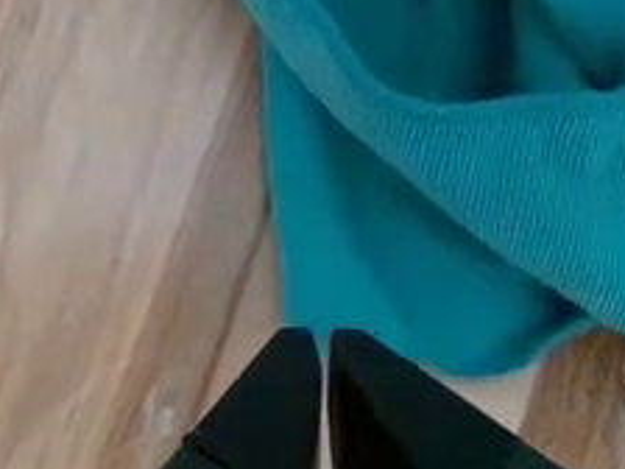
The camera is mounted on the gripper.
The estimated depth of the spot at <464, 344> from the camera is 20 centimeters.
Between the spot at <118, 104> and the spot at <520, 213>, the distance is 9 centimeters.
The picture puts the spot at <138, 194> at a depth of 20 centimeters.
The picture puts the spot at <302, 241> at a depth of 19 centimeters.
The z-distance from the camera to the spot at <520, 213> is 18 centimeters.
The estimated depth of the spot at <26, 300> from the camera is 19 centimeters.
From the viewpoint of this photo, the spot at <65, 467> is 19 centimeters away.
